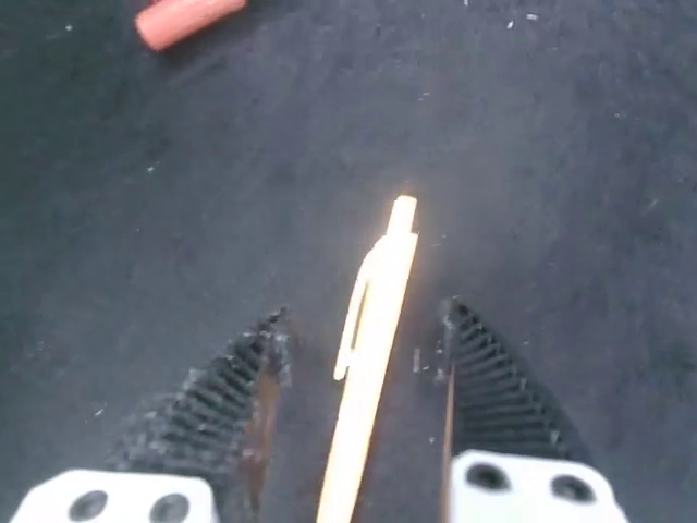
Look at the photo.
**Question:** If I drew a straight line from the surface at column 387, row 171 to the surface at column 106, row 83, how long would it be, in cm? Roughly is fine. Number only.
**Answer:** 8

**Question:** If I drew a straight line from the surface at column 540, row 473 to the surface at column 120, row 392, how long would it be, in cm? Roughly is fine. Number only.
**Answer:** 13

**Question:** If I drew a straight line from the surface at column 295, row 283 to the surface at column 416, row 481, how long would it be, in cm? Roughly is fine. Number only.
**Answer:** 9

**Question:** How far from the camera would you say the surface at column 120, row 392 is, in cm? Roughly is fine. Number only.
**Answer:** 16

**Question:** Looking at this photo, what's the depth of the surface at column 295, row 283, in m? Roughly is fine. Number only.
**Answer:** 0.15

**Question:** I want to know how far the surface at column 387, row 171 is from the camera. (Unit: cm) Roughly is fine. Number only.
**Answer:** 15

